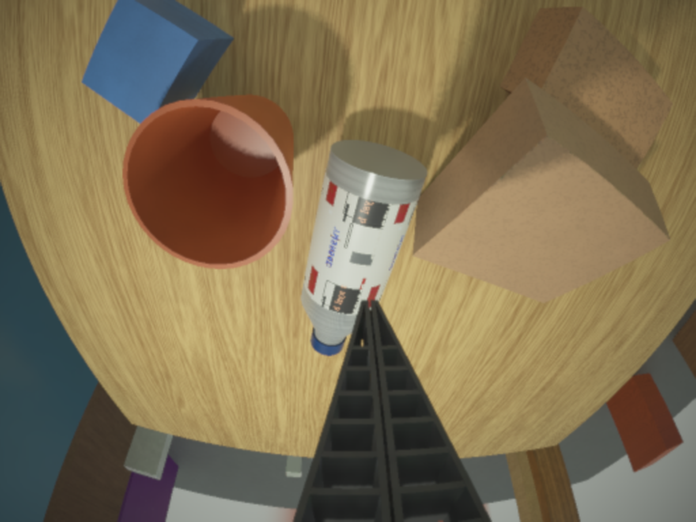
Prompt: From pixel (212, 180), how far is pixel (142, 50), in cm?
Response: 9.8

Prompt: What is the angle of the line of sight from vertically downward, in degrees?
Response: 37

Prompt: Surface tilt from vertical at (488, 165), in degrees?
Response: 0

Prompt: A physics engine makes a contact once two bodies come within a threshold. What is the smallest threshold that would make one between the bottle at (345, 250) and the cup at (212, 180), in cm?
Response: 2.0

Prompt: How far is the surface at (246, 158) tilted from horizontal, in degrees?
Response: 0

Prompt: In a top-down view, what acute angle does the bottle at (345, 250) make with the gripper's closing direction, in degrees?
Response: 78

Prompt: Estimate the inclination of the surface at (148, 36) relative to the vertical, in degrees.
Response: 90

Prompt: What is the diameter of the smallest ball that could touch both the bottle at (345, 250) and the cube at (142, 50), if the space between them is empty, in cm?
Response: 9.1

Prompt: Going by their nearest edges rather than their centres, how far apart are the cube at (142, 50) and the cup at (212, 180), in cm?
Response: 0.9

